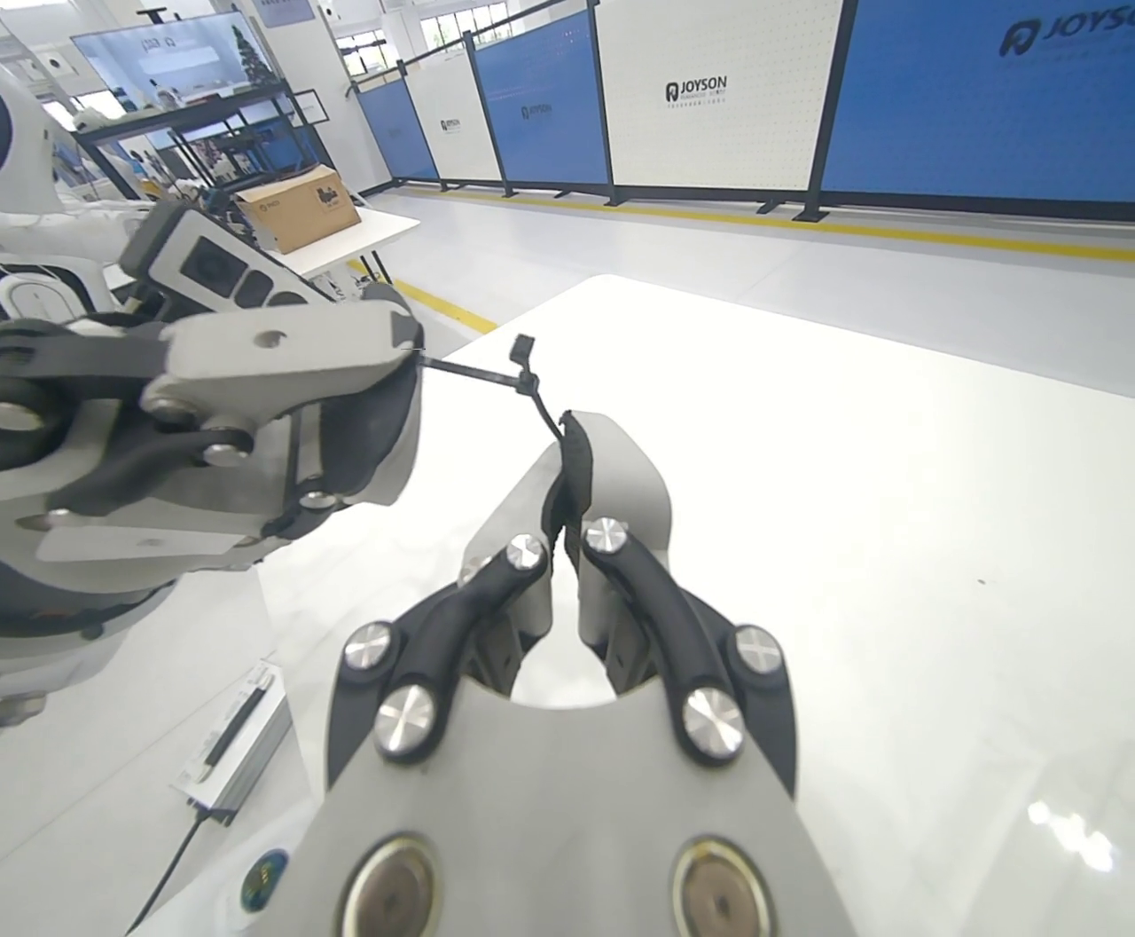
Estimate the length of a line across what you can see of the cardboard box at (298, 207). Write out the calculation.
True size ≈ 34.0 cm
Edges: (253, 227), (344, 188)
Size in pixels = √((344 − 253)² + (227 − 188)²) = 99 px
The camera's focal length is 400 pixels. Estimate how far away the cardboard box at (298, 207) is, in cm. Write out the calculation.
Depth = focal length × true size ÷ size in pixels = 400 × 34.0 ÷ 99 = 137.4 cm
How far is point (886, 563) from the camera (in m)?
0.256
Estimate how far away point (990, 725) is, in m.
0.197
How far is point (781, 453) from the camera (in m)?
0.328
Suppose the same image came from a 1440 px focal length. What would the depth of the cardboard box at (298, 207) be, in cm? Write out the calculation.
Depth = focal length × true size ÷ size in pixels = 1440 × 34.0 ÷ 99 = 494.5 cm
